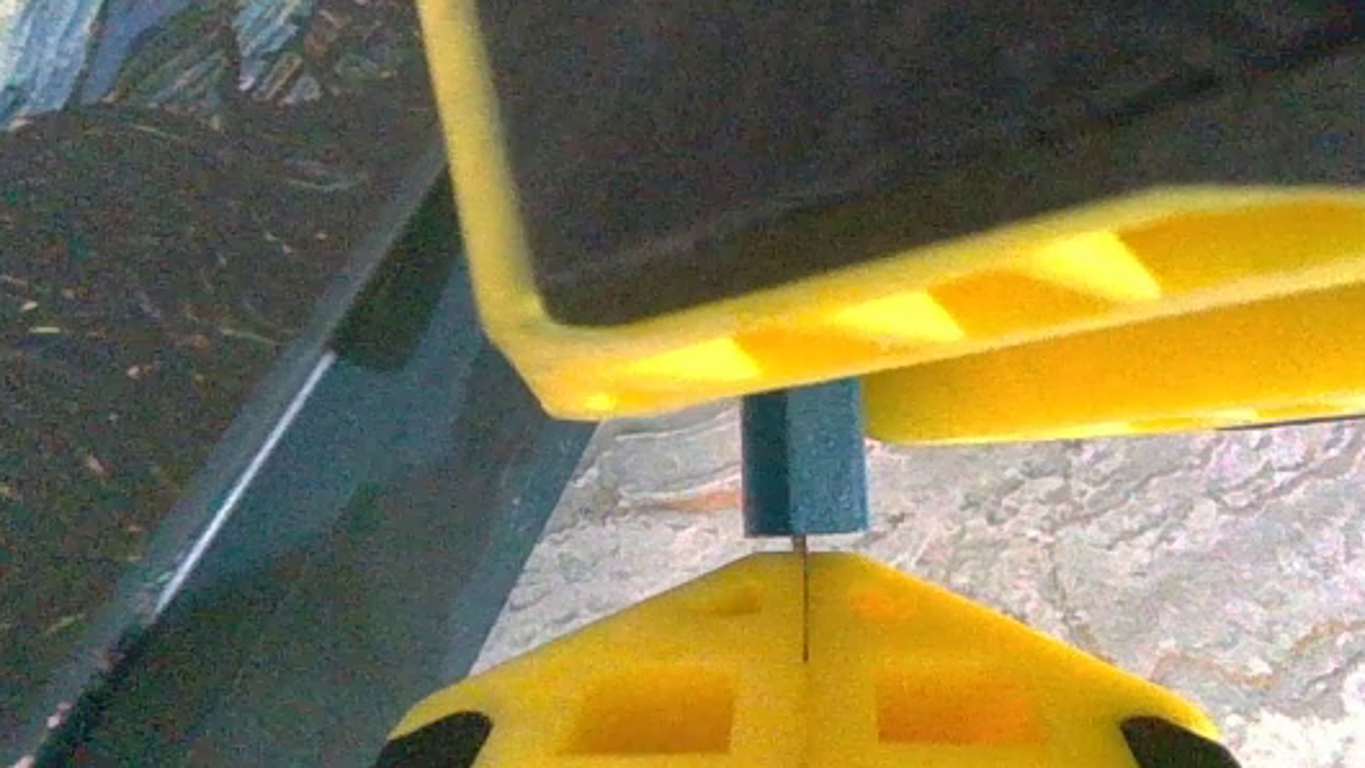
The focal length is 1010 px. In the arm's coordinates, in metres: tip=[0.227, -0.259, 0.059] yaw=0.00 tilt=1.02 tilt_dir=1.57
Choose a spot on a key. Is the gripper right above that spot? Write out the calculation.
Key: at (802, 576)
Where the gripper would land: (804, 614)
Offset right in the picture: about 0.000 m
Offset up in the picture: about 0.001 m
Picture right, in the arm's axes = (cos(yaw), sin(yaw)) = (cos(0.00), sin(0.00)) = (1.000, 0.000)
Picture up, in the arm's axes = (-sin(yaw), cos(yaw)) = (0.000, 1.000)
Move = offset right * picture right + offset up * picture up = 0.000 * (1.000, 0.000) + 0.001 * (0.000, 1.000) = (0.000, 0.001) m
New position = tip + move = (0.227, -0.259) + (0.000, 0.001) = (0.227, -0.258) m
Distance to move = sqrt(0.000^2 + 0.001^2) = 0.001 m
Lined up (within 0.02 m)? 0.001 < 0.02, so yes
